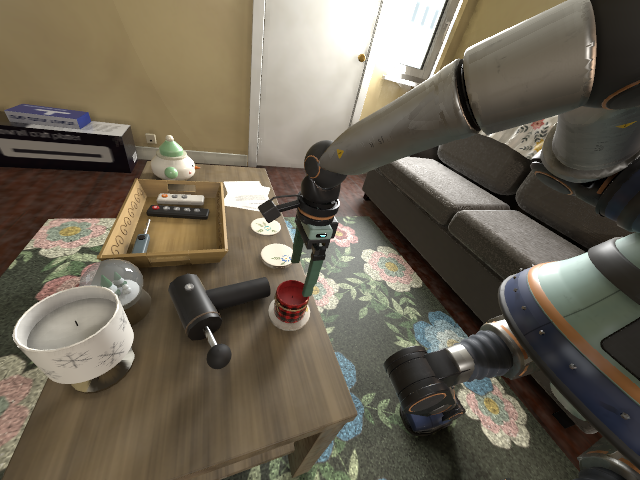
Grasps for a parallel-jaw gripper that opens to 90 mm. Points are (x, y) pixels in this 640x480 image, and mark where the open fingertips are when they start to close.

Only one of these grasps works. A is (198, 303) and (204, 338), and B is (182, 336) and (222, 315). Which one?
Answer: B

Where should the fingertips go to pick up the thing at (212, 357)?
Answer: [[176, 328], [223, 312]]

